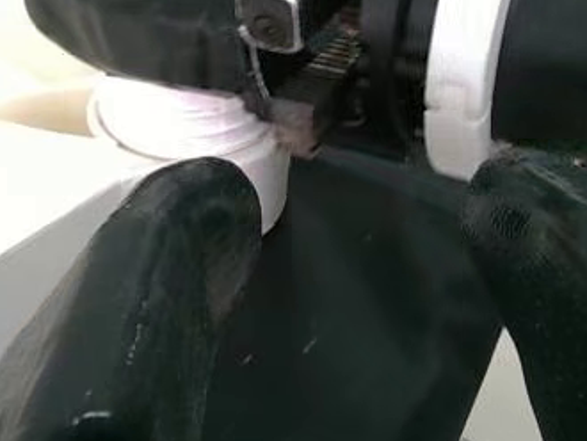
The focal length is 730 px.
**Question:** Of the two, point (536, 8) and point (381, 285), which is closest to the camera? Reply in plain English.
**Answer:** Point (536, 8) is nearer the lens.

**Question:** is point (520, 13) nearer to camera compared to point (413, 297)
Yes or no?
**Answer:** Yes.

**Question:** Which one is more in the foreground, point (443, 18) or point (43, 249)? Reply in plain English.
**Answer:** Point (443, 18).

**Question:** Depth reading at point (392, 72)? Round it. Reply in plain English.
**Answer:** Roughly 13 centimetres from the viewpoint.

